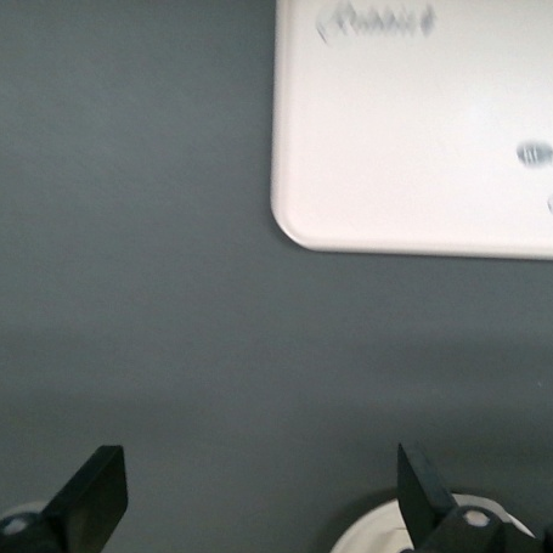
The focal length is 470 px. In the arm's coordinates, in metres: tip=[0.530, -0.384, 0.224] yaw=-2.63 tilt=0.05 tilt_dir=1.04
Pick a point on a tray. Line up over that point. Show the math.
Tray: pixel (472, 134)
Going straight down, the gripper lands at: (294, 339)
Error right in the picture ≈ 0.142 m
Error up in the picture ≈ 0.161 m
Picture right, in the arm's axes = (cos(yaw), sin(yaw)) = (cos(-2.63), sin(-2.63)) = (-0.872, -0.490)
Picture up, in the arm's axes = (-sin(yaw), cos(yaw)) = (0.490, -0.872)
Move = error right × picture right + error up × picture up = 0.142 × (-0.872, -0.490) + 0.161 × (0.490, -0.872) = (-0.045, -0.210) m
New position = tip + move = (0.530, -0.384) + (-0.045, -0.210) = (0.485, -0.594) m
Length of the move = √((-0.045)² + (-0.210)²) = 0.215 m
Already lined up (within 0.02 m)? 0.215 ≥ 0.02, so no
